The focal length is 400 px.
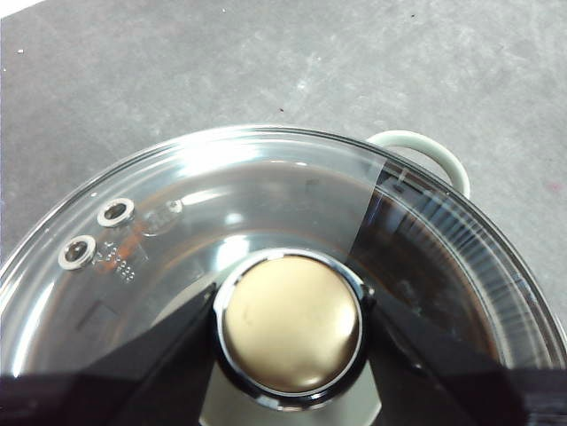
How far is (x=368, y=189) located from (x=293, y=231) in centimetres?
4.5

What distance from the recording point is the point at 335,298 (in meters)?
0.110

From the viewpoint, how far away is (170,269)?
204mm

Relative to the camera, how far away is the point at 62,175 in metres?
0.357

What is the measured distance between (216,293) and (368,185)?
0.372 feet

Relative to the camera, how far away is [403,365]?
0.320 feet

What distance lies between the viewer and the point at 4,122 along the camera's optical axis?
38.1cm

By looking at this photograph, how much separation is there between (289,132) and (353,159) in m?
0.036

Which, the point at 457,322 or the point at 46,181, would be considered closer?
the point at 457,322

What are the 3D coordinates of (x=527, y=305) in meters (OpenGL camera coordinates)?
(0.106, -0.041, -0.180)

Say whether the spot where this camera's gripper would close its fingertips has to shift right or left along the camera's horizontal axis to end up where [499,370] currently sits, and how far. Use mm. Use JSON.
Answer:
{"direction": "right", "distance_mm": 36}

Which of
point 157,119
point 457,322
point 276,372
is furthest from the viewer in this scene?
point 157,119

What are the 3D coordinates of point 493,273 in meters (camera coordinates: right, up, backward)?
(0.095, -0.028, -0.190)

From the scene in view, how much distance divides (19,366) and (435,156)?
23.9 cm

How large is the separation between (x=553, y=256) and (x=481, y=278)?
213 mm

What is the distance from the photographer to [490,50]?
18.71 inches

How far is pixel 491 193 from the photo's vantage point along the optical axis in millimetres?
381

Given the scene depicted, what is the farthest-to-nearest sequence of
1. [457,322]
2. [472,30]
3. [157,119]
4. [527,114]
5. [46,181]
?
1. [472,30]
2. [527,114]
3. [157,119]
4. [46,181]
5. [457,322]

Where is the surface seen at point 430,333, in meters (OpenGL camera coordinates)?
(0.033, -0.028, -0.094)

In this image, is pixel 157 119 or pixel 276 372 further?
pixel 157 119

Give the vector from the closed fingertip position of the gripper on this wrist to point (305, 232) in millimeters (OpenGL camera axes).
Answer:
(8, 16, -85)

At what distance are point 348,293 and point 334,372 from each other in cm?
2.1

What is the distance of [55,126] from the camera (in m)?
0.381

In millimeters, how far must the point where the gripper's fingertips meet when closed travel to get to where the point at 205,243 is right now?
89

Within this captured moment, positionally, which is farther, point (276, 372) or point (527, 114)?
point (527, 114)

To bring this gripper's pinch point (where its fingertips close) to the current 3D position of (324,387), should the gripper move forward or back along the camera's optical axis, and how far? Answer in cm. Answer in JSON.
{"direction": "back", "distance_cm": 3.2}

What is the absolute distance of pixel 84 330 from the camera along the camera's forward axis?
181 millimetres
